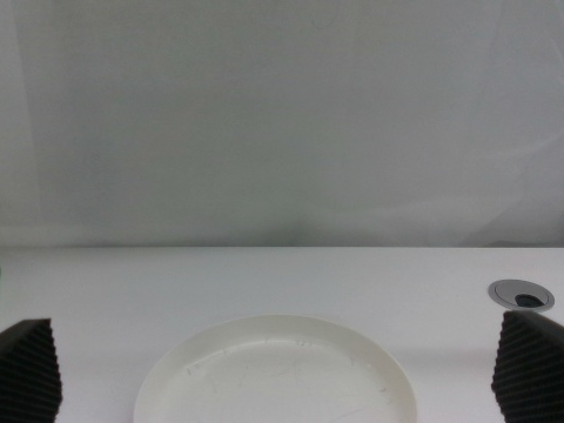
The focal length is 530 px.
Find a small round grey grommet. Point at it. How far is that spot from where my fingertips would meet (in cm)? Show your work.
Where the fingertips would meet: at (284, 357), depth ≈ 11.9 cm
Small round grey grommet: at (516, 294), depth ≈ 50.5 cm
Forward = object depth − fingertip depth = 50.5 − 11.9 = 38.6 cm
Right of the fingertips ≈ 24.3 cm
Down from the fingertips ≈ 4.4 cm
Straight-line distance = √(forward² + right² + down²) = √(38.6² + 24.3² + 4.4²) = 45.8 cm
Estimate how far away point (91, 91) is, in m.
0.554
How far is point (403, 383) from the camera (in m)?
0.369
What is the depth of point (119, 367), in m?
0.415
